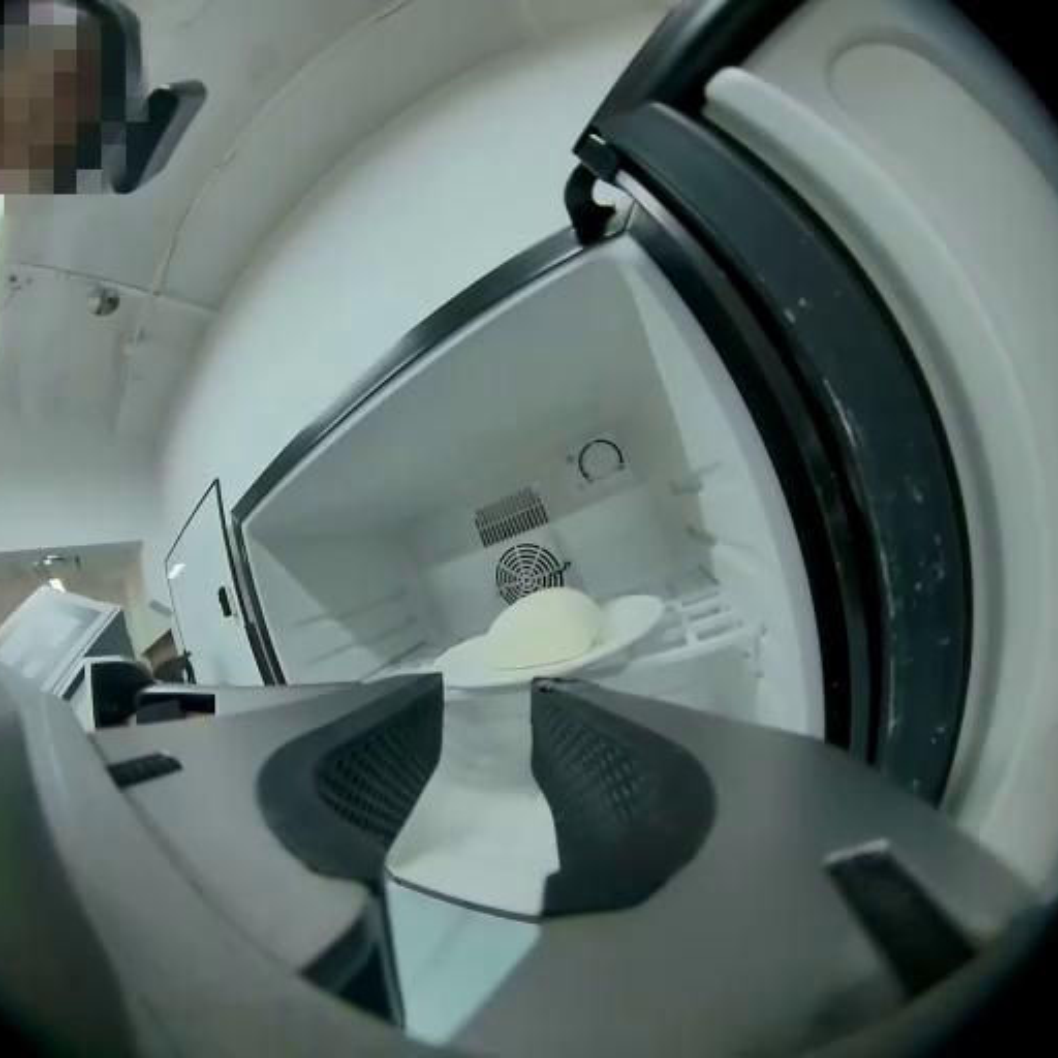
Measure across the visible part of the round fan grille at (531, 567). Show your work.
Actual size ≈ 7.3 cm
Endpoints: (497, 579), (557, 558)
Apparent size = √((557 - 497)² + (579 - 558)²) = 64 px
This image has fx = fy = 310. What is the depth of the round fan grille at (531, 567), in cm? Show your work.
Distance from the camera = focal length · actual size / apparent size = 310 · 7.3 / 64 = 35.4 cm
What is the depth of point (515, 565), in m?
0.344
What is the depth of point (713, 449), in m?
0.115
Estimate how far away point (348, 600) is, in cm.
32.4
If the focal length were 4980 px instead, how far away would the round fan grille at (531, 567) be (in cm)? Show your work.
Distance from the camera = focal length · actual size / apparent size = 4980 · 7.3 / 64 = 568.0 cm
